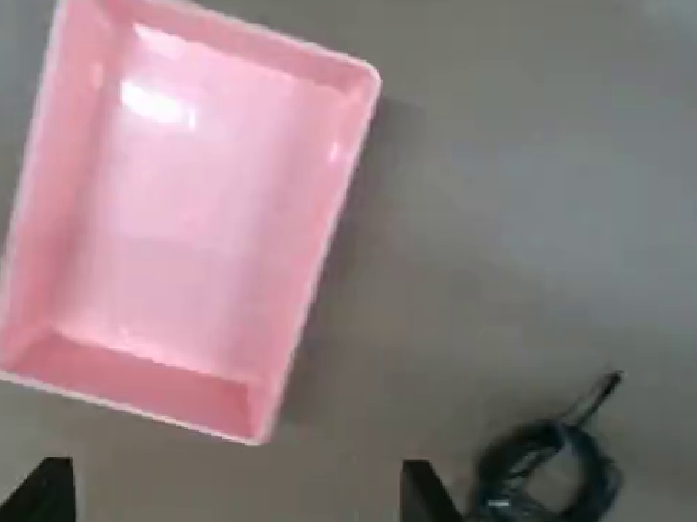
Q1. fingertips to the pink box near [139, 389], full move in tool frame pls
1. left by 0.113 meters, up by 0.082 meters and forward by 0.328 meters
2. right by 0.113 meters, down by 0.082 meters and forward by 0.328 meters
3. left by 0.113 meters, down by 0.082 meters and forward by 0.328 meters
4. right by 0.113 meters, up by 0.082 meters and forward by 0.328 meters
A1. 3.

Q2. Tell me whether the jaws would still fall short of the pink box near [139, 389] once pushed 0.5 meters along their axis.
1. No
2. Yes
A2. 1.

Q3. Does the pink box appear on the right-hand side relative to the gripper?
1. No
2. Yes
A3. 1.

